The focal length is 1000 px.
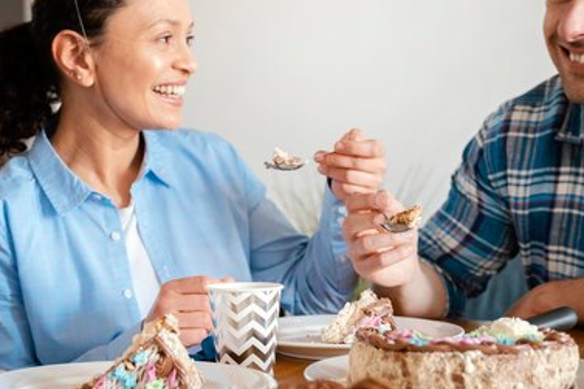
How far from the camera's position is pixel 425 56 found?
358cm

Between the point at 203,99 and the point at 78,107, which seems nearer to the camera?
the point at 78,107

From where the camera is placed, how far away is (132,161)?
6.12 feet

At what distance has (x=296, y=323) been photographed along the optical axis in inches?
58.1

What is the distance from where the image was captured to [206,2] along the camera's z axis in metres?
4.05

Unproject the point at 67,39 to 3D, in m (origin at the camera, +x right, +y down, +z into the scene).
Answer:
(-0.41, -0.28, 1.80)

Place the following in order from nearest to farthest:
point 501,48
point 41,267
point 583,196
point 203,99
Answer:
point 41,267, point 583,196, point 501,48, point 203,99

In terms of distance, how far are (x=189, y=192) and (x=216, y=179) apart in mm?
74

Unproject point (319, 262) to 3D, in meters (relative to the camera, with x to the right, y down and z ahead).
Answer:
(0.05, 0.12, 1.74)

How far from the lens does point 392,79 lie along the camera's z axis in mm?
3652

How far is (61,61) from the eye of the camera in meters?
1.81

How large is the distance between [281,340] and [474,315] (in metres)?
0.78

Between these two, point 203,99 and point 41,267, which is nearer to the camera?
point 41,267

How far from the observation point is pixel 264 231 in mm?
1927

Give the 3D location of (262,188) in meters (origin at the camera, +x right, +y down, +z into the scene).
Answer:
(-0.06, -0.01, 1.99)

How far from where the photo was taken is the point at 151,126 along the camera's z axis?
1764 mm

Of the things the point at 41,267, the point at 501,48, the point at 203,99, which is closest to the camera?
the point at 41,267

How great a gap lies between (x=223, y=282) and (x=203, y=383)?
0.18 m

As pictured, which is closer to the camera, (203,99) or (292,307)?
(292,307)

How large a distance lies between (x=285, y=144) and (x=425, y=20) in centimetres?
71

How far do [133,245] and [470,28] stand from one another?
6.71 ft

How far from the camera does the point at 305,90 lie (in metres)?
3.84

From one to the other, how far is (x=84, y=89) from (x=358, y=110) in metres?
2.01
